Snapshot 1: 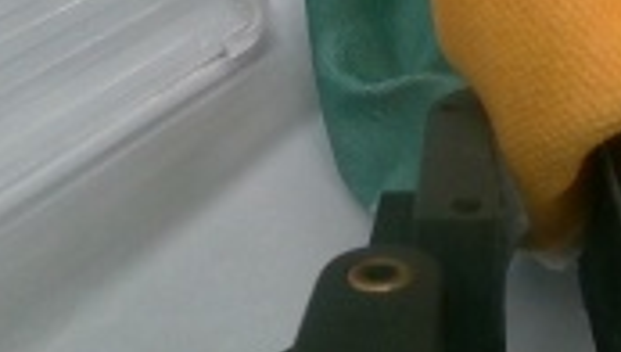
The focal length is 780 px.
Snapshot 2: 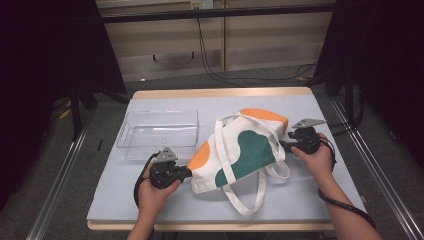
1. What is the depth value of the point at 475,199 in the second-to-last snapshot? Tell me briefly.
I'd say 3.0 in.
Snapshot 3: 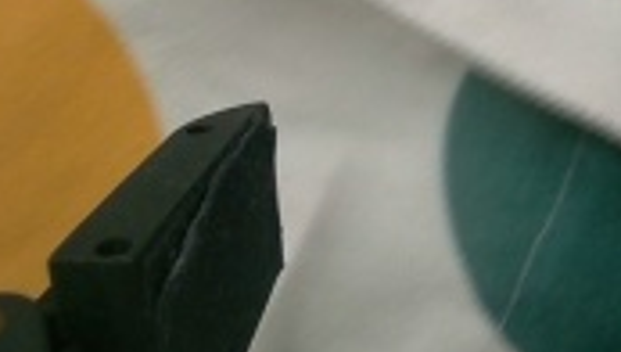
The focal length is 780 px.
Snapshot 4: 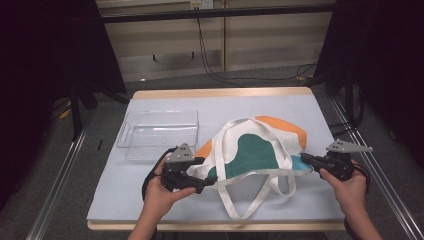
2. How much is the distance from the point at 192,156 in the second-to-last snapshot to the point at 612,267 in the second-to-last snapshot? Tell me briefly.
About 3.1 in, straight-line.
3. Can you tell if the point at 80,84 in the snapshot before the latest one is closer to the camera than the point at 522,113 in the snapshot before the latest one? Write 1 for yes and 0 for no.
0
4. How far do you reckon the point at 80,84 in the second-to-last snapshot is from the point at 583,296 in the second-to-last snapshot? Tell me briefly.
~4.2 in
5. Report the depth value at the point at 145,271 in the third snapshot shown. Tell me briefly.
Approximately 2.8 in.
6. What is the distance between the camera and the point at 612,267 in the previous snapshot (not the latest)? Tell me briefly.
I'd estimate 5.1 in.
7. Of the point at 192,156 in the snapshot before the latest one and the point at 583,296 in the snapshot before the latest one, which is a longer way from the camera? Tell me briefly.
That's the point at 583,296 in the snapshot before the latest one.
